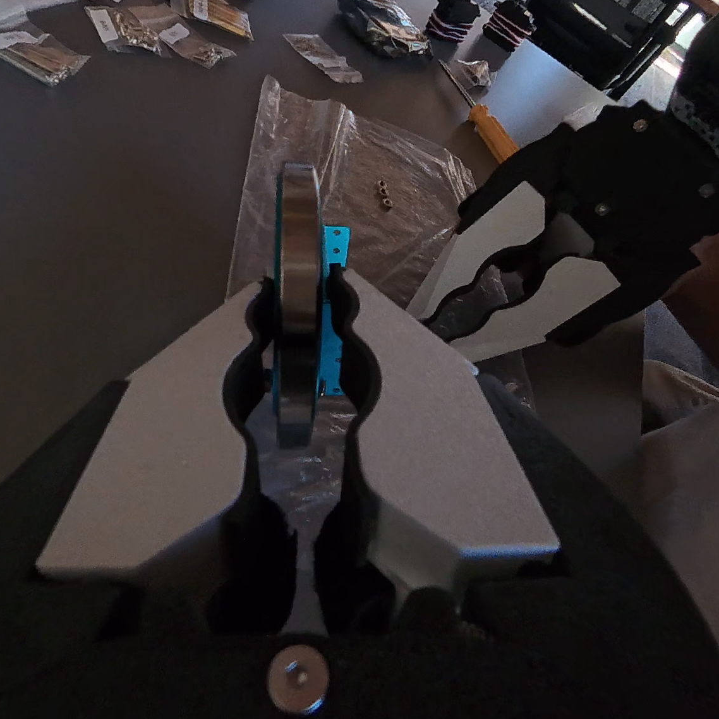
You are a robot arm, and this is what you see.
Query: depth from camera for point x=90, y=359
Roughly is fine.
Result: Approximately 19 cm.
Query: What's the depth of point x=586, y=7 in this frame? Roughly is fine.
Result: Approximately 195 cm.
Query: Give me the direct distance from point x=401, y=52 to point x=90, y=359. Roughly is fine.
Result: Approximately 40 cm.
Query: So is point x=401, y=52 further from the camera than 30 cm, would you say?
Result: Yes.
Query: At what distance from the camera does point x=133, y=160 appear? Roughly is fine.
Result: Approximately 25 cm.
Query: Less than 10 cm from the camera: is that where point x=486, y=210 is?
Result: No.
